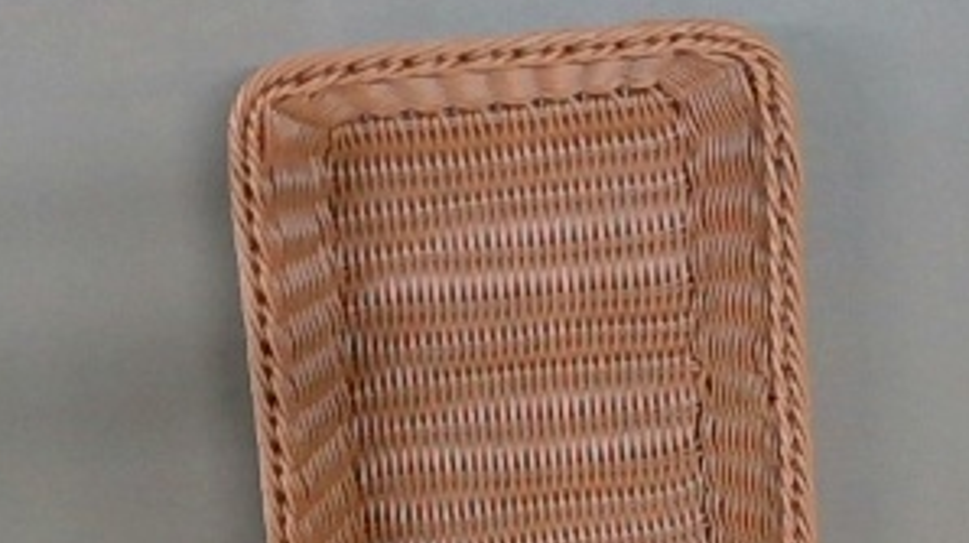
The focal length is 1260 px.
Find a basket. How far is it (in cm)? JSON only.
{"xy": [521, 248], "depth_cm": 59.8}
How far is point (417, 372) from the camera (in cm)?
60.0
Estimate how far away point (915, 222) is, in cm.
60.7
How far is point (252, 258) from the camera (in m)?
0.545
